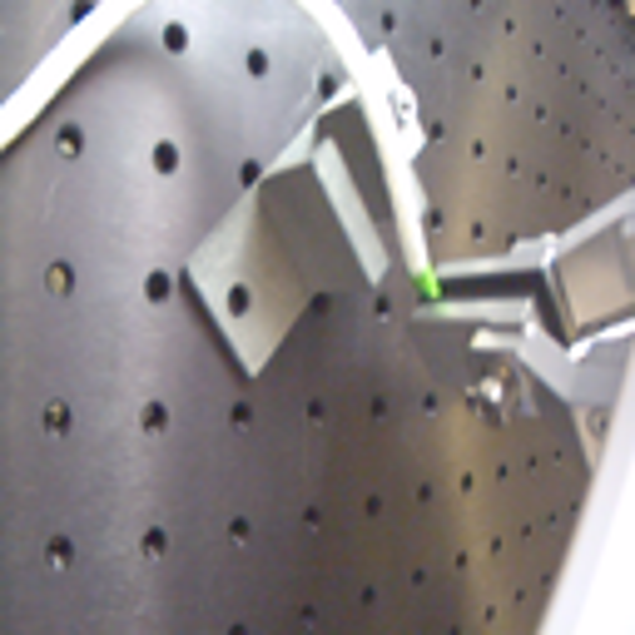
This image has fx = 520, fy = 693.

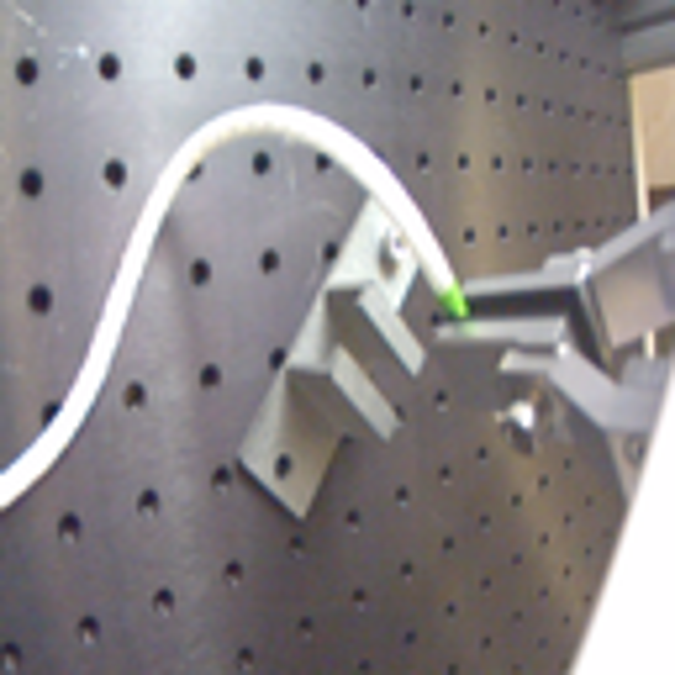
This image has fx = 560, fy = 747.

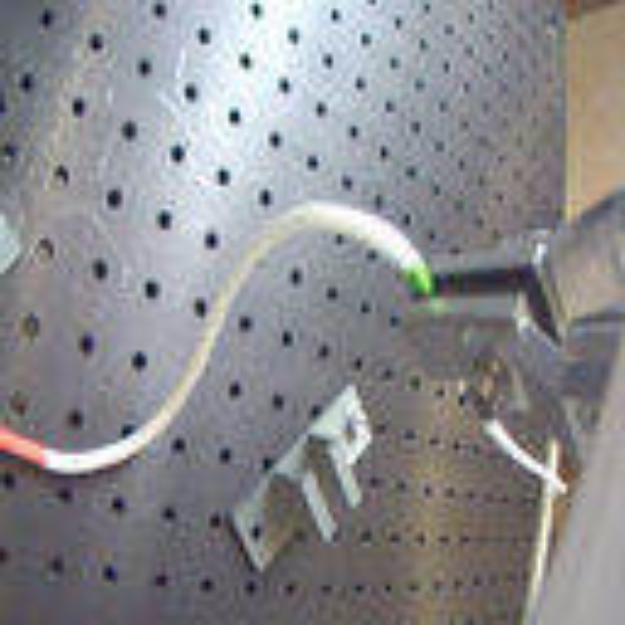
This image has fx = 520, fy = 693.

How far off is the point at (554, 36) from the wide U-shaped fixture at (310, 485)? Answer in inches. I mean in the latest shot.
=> 16.9 inches
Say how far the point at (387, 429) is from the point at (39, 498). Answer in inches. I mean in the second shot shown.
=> 4.2 inches
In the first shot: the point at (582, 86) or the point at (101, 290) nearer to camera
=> the point at (101, 290)
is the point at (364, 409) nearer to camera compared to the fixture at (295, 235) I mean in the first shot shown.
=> no
